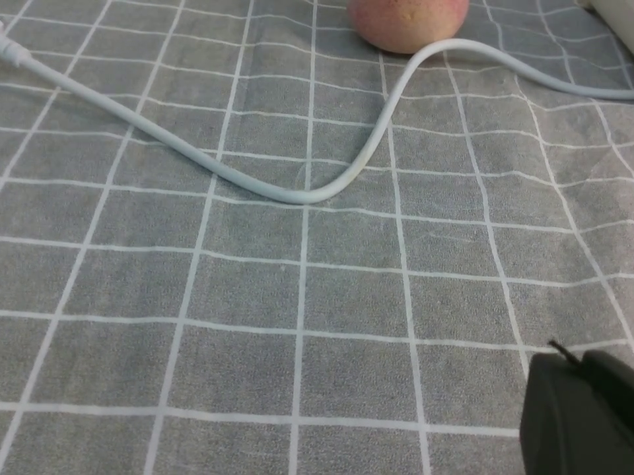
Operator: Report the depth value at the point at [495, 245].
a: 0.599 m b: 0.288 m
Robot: b
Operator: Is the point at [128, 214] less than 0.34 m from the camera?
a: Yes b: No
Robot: a
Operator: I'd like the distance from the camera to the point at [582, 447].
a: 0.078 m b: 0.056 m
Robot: a
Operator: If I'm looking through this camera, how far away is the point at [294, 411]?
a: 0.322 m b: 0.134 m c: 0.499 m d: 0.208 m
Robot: d
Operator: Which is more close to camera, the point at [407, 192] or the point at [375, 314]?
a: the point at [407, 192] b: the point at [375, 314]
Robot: b
